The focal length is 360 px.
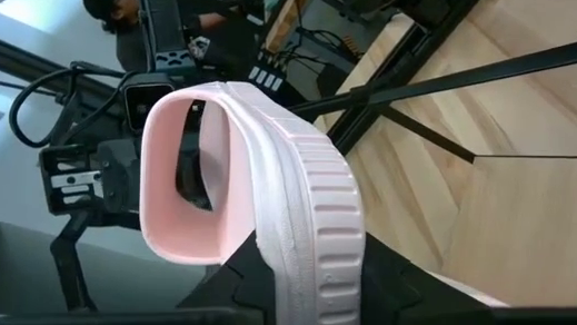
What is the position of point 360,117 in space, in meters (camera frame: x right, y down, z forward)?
(0.125, -0.078, 0.634)

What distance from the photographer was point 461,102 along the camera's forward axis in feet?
1.515

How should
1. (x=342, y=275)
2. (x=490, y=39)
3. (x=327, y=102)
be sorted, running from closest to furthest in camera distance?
(x=342, y=275)
(x=490, y=39)
(x=327, y=102)

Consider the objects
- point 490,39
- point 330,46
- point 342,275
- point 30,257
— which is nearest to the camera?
point 342,275

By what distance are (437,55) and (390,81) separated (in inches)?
3.05

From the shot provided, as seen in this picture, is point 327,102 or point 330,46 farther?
point 330,46

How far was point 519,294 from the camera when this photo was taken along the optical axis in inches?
10.90

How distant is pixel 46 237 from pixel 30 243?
135mm

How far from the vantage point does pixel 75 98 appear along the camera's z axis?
0.377m

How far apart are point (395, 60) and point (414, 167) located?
206 millimetres

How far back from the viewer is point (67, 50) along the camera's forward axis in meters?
3.470

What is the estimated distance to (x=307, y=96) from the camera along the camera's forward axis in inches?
75.03

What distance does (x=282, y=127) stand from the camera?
103 mm

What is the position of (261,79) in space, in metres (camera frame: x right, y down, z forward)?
(-0.133, -0.408, 1.796)

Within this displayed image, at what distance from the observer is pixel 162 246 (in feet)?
0.544

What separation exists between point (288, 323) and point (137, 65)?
194.2 centimetres

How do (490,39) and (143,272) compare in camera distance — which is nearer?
(490,39)

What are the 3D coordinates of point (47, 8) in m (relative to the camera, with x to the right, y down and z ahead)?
(-2.371, -1.512, 3.495)

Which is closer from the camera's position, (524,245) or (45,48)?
(524,245)

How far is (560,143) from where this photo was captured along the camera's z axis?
13.15 inches

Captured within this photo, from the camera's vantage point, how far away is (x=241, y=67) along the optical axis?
1.771 metres

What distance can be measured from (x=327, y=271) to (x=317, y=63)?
175.1 cm

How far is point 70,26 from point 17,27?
454mm
